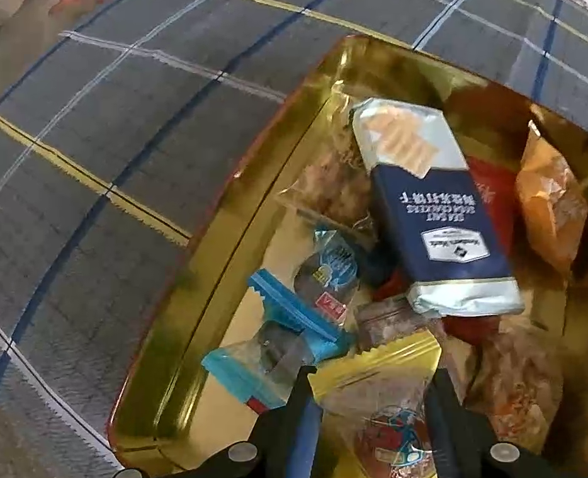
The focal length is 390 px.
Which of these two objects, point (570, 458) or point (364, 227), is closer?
point (570, 458)

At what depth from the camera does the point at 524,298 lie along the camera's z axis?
17.6 cm

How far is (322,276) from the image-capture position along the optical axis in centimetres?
15.7

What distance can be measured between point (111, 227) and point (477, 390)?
0.202m

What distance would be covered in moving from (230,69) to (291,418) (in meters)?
0.240

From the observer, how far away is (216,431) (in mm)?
154

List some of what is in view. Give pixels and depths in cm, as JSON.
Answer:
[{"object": "orange bag", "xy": [550, 205], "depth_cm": 15.8}, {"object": "long blue cracker pack", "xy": [433, 212], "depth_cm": 15.5}, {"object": "checked tablecloth", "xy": [138, 117], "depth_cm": 24.0}, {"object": "gold tin", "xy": [226, 256], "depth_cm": 17.6}, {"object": "yellow candy packet", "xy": [389, 419], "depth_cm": 9.8}]

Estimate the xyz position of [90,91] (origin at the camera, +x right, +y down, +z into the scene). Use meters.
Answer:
(-0.164, -0.116, 0.259)

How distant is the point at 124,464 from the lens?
0.107 metres

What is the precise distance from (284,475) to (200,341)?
103mm

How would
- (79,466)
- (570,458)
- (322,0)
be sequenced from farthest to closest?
1. (322,0)
2. (79,466)
3. (570,458)

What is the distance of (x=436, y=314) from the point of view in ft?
0.455

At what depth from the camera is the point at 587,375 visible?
0.127 m

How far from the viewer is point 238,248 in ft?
0.612

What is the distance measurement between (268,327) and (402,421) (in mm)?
67

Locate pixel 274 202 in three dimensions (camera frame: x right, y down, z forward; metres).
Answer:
(-0.010, -0.019, 0.198)

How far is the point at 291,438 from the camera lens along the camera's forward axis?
8.3cm
